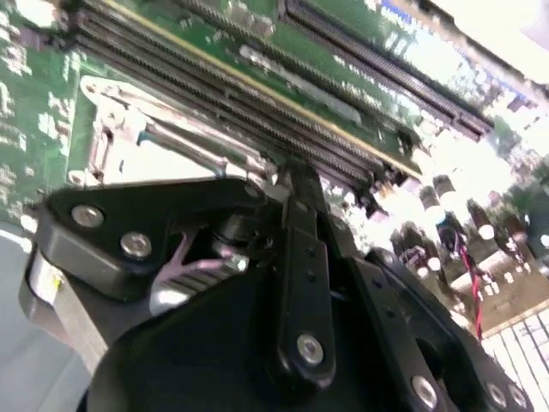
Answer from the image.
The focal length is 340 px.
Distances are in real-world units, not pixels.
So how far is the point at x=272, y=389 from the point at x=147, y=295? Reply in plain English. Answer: It's about 35 millimetres.
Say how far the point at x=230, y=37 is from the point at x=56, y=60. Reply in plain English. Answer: 79 millimetres
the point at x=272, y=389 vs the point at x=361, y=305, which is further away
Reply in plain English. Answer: That's the point at x=361, y=305.
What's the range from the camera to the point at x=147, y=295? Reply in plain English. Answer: Close to 77 millimetres.
